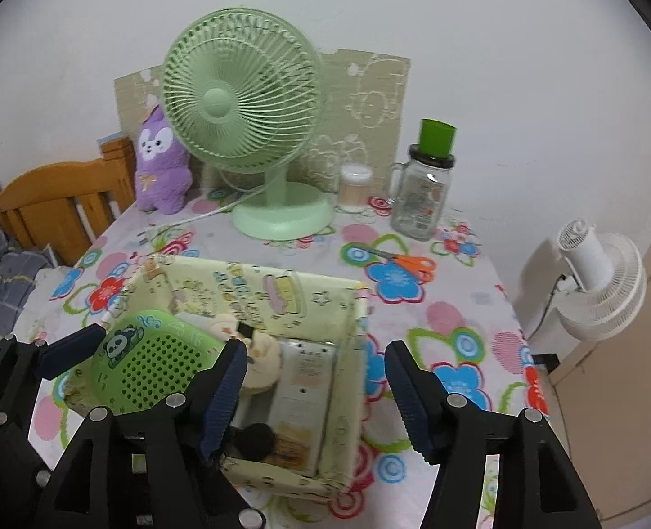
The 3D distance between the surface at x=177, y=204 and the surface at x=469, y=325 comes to 51.5 cm.
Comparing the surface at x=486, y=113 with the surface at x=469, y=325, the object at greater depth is the surface at x=486, y=113.
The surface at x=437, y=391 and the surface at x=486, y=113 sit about 54.2 cm from each other.
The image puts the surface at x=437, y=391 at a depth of 7.9 cm.
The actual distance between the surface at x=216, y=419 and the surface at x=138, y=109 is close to 63.0 cm.
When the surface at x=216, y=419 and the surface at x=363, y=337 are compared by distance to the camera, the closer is the surface at x=216, y=419.
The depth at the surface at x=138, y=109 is 42.1 cm.
